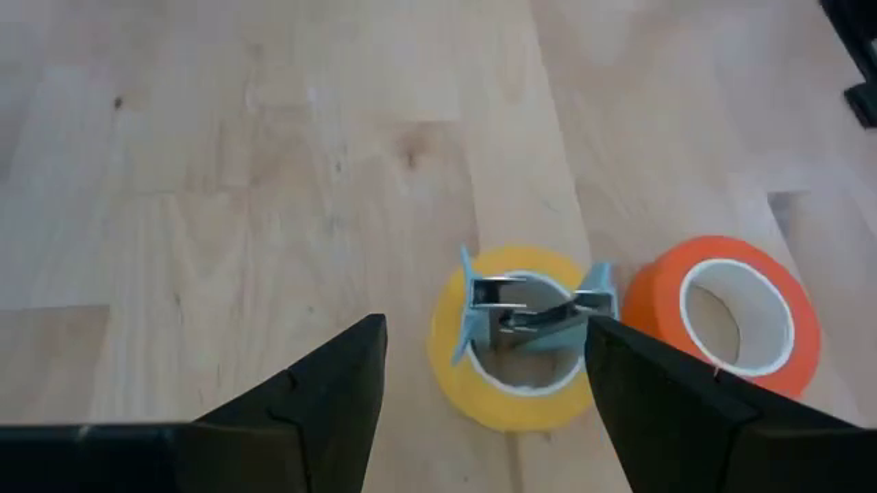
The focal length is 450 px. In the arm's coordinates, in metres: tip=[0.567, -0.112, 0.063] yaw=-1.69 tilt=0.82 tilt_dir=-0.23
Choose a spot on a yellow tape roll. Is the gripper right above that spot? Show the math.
Yellow tape roll: pixel (509, 393)
Going straight down, the gripper lands at: (463, 358)
Error right in the image ~ 0.014 m
Error up in the image ~ -0.010 m
Image right, in the arm's axes = (cos(yaw), sin(yaw)) = (cos(-1.69), sin(-1.69)) = (-0.119, -0.993)
Image up, in the arm's axes = (-sin(yaw), cos(yaw)) = (0.993, -0.119)
Move = error right * image right + error up * image up = 0.014 * (-0.119, -0.993) + (-0.010) * (0.993, -0.119) = (-0.012, -0.013) m
Goal = tip + move = (0.567, -0.112) + (-0.012, -0.013) = (0.555, -0.125) m
Length of the move = sqrt((-0.012)**2 + (-0.013)**2) = 0.018 m
Lined up (within 0.02 m)? 0.018 < 0.02, so yes
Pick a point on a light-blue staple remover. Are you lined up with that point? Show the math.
Light-blue staple remover: pixel (528, 304)
Going straight down, the gripper lands at: (463, 358)
Error right in the image ~ 0.022 m
Error up in the image ~ 0.017 m
Image right, in the arm's axes = (cos(yaw), sin(yaw)) = (cos(-1.69), sin(-1.69)) = (-0.119, -0.993)
Image up, in the arm's axes = (-sin(yaw), cos(yaw)) = (0.993, -0.119)
Move = error right * image right + error up * image up = 0.022 * (-0.119, -0.993) + 0.017 * (0.993, -0.119) = (0.014, -0.024) m
Goal = tip + move = (0.567, -0.112) + (0.014, -0.024) = (0.581, -0.136) m
Length of the move = sqrt(0.014**2 + (-0.024)**2) = 0.028 m
Lined up (within 0.02 m)? 0.028 >= 0.02, so no
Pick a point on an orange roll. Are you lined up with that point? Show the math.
Orange roll: pixel (713, 318)
Going straight down, the gripper lands at: (463, 358)
Error right in the image ~ 0.107 m
Error up in the image ~ 0.023 m
Image right, in the arm's axes = (cos(yaw), sin(yaw)) = (cos(-1.69), sin(-1.69)) = (-0.119, -0.993)
Image up, in the arm's axes = (-sin(yaw), cos(yaw)) = (0.993, -0.119)
Move = error right * image right + error up * image up = 0.107 * (-0.119, -0.993) + 0.023 * (0.993, -0.119) = (0.010, -0.109) m
Goal = tip + move = (0.567, -0.112) + (0.010, -0.109) = (0.577, -0.221) m
Length of the move = sqrt(0.010**2 + (-0.109)**2) = 0.109 m
Lined up (within 0.02 m)? 0.109 >= 0.02, so no
